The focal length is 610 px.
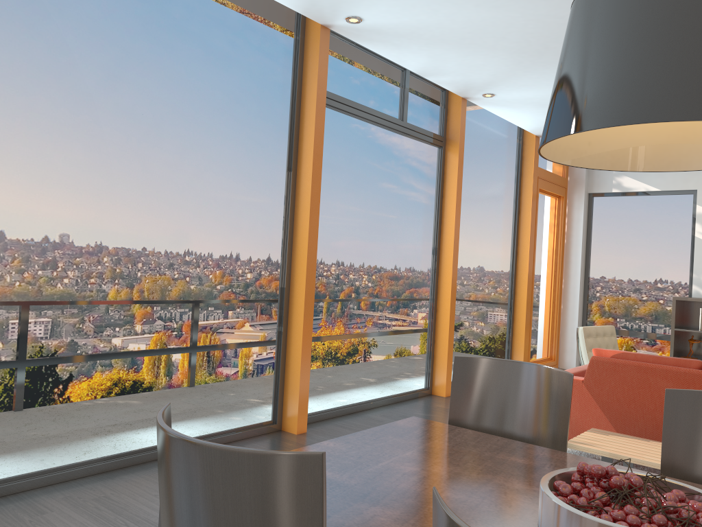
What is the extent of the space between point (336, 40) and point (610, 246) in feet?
18.0

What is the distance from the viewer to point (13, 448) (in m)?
3.23

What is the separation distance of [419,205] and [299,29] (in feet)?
7.24

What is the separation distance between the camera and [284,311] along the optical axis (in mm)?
4712

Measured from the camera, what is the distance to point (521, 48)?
4930 mm

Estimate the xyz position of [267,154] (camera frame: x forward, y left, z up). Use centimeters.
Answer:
(456, 63, 78)

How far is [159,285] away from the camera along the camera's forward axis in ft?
12.7

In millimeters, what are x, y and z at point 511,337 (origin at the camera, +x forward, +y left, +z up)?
(7943, -2101, -1032)

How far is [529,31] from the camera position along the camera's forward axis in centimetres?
458

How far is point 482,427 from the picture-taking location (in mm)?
2394

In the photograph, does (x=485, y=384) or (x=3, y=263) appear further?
(x=3, y=263)

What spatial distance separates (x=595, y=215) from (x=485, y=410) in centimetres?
723

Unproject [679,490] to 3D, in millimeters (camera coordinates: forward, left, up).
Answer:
(1399, -756, -535)

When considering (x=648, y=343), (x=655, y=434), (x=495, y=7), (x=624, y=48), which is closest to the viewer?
(x=624, y=48)

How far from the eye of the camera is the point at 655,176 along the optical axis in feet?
27.2

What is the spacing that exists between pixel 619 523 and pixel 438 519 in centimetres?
60

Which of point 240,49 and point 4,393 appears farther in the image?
point 240,49

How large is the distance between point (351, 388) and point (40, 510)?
2.87 m

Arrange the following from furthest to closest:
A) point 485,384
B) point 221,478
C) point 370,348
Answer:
point 370,348, point 485,384, point 221,478

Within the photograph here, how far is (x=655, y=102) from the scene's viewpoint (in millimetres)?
1153

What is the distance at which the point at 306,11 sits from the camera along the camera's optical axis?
445 cm

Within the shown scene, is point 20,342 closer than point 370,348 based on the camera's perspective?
Yes

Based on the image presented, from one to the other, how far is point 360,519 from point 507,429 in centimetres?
111
